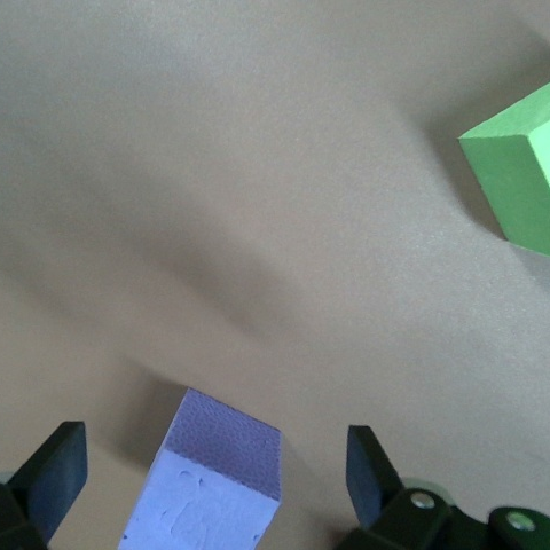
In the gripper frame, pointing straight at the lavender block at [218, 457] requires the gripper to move down.
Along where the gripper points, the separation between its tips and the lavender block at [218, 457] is 4.3 cm.
